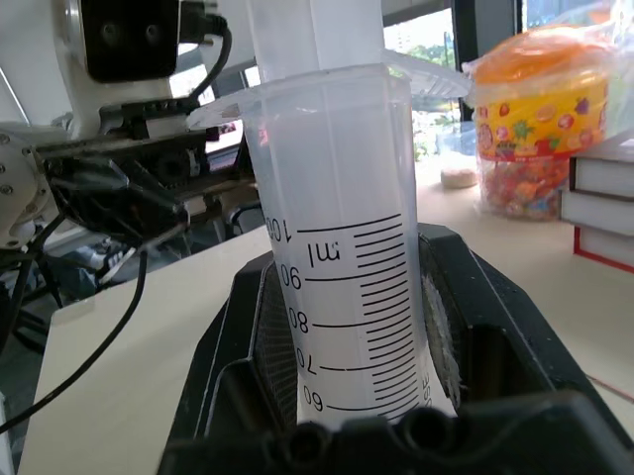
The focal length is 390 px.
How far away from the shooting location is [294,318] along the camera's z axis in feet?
0.278

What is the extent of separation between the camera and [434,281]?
0.076 metres

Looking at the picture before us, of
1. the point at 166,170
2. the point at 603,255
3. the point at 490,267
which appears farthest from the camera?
the point at 603,255

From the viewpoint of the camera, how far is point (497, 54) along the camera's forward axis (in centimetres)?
43.9

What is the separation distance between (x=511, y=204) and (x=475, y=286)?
45.9 cm

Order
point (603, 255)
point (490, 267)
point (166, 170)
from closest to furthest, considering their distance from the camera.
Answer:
point (490, 267), point (166, 170), point (603, 255)

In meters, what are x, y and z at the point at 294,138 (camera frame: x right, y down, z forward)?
(-0.003, -0.018, 0.072)

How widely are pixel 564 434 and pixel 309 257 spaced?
0.048 meters

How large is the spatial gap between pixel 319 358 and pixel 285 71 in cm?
6.0

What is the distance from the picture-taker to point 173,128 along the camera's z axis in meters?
0.173

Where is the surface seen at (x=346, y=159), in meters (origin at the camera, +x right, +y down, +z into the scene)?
(0.006, -0.014, 0.072)

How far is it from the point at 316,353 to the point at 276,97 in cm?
5.3

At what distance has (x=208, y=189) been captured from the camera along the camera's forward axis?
16.5 centimetres

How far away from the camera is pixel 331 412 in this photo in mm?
88

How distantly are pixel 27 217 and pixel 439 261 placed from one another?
0.783 ft

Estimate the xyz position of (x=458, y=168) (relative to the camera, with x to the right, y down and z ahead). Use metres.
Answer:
(0.229, -0.108, 0.610)

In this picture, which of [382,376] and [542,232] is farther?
[542,232]

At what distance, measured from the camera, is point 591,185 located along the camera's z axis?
33.4 centimetres

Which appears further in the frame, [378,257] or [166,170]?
[166,170]

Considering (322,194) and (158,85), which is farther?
(158,85)

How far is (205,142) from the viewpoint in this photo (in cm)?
17.8

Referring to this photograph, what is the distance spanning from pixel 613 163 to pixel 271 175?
13.69 inches

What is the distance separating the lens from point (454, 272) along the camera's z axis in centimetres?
7.1
